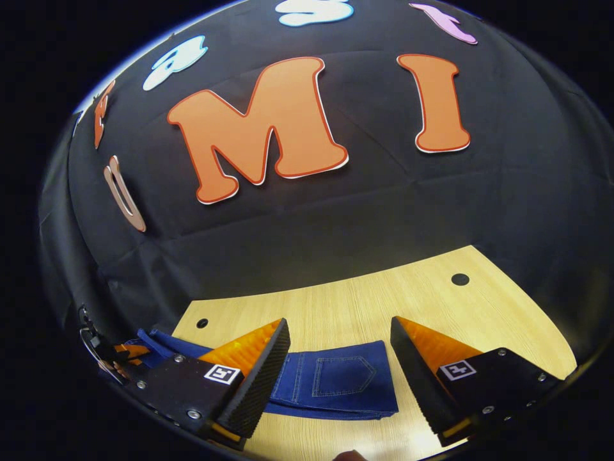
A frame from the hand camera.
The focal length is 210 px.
What distance is the spot at (500, 296) from the camera at?
[A] 20.3 centimeters
[B] 32.5 centimeters
Answer: [B] 32.5 centimeters
What's the camera's distance to the flat jeans located at (339, 378)?
[A] 29.9 centimeters
[B] 60.7 centimeters
Answer: [A] 29.9 centimeters
Is the spot at (178, 154) in excess of 60 centimeters from the lens?
[A] No
[B] Yes
Answer: [A] No
What is the distance between the camera and the spot at (242, 302)?
[A] 205.0 centimeters
[B] 64.8 centimeters
[C] 95.1 centimeters
[D] 139.6 centimeters
Answer: [B] 64.8 centimeters
